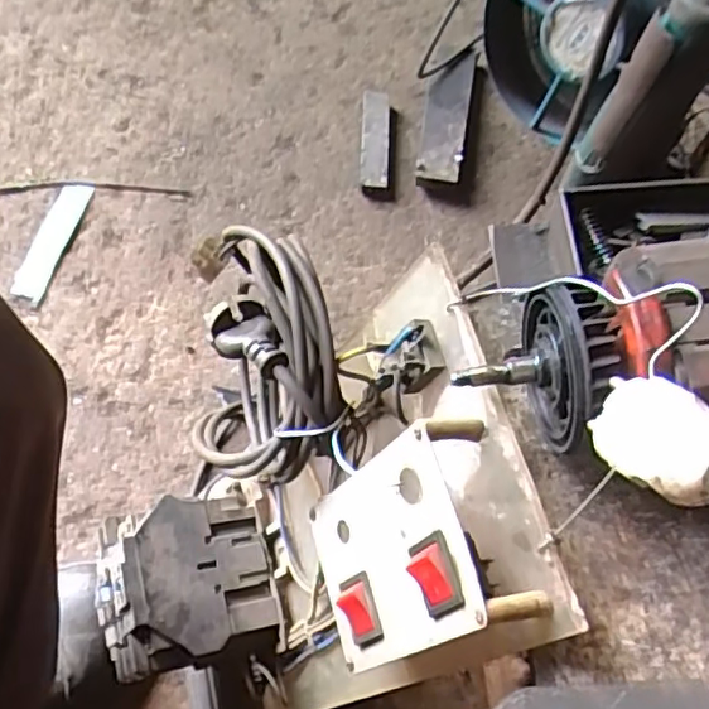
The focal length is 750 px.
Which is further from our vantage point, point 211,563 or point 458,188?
point 458,188

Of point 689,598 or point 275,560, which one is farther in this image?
point 275,560

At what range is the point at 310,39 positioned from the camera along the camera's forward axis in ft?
2.782

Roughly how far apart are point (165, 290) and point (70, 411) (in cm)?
14.4

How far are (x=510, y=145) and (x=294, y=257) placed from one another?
1.588 ft

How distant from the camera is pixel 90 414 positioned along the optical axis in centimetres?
67.8

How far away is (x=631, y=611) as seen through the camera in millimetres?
330

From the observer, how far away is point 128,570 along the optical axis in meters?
0.461

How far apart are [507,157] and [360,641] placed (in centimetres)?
57.7

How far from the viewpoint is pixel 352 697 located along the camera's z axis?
0.447 metres

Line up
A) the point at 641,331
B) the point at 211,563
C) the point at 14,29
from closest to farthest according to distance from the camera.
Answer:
1. the point at 641,331
2. the point at 211,563
3. the point at 14,29

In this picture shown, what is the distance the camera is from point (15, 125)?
79.3 centimetres

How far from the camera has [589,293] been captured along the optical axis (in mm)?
307

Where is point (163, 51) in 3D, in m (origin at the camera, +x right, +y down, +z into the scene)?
(-0.213, -0.338, 0.833)

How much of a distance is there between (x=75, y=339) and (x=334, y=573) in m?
0.425

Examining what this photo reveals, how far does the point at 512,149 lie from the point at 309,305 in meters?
0.496

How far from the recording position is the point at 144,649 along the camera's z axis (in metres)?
0.457

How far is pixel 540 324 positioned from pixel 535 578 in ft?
0.362

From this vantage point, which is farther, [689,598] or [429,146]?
[429,146]

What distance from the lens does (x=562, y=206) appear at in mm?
423

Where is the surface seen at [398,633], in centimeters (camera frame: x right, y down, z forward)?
(2.0, 13.0, 34.7)

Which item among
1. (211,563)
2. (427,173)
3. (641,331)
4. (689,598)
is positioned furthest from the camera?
(427,173)

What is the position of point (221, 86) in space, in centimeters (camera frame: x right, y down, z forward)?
(-14.7, -29.5, 82.2)
